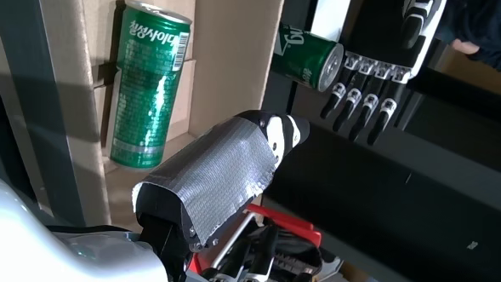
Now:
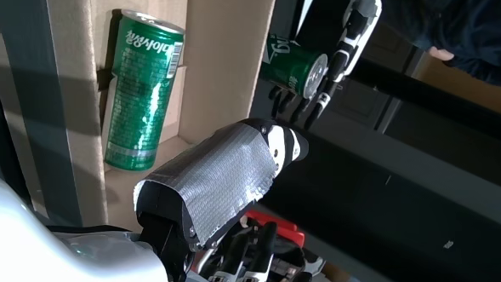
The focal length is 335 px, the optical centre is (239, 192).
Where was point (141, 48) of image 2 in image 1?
[145, 40]
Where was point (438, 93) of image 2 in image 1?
[463, 85]
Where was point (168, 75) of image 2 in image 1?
[174, 67]
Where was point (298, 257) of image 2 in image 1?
[314, 257]
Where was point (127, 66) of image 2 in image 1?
[131, 58]
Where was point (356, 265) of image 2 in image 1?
[375, 265]
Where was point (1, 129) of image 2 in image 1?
[2, 125]
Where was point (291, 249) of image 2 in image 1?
[307, 248]
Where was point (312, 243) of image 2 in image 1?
[329, 242]
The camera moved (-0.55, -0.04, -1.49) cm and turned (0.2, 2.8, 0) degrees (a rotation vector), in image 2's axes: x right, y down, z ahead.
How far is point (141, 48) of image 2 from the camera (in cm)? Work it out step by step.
Match in image 1: (145, 40)
Lens distortion: small
Without the rotation = (145, 40) rotated by (-0.2, -2.8, 0) degrees = (127, 39)
Disparity in x = 127 - 141 = -14 px
Pixels from centre = 127 - 239 = -112 px
Depth = (focal length * move right - pixels from centre * move ahead) / disparity = (335 * (-0.55) - (-112) * (-1.49)) / (-14) = (-184.25 - 166.88) / (-14) = -351.13 / (-14) = 25.1 cm
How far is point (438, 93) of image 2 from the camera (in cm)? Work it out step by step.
Match in image 1: (463, 85)
Lens distortion: small
Without the rotation = (463, 85) rotated by (-0.2, -2.8, 0) degrees = (440, 90)
Disparity in y = 90 - 93 = -3 px, too small to triangulate
Depth ~ 62.0 cm
